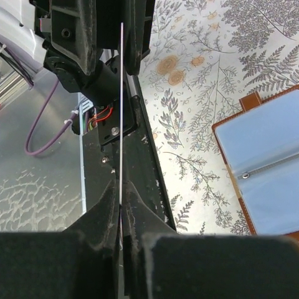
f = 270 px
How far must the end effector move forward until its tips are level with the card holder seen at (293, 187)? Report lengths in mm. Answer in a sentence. The forward offset of the card holder seen at (293, 187) from the gripper's fingertips along the gripper's axis is 52 millimetres.
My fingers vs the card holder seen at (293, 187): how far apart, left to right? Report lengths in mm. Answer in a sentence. Centering the tool tip on the card holder seen at (293, 187) calls for a sideways translation of 158 millimetres to the right.
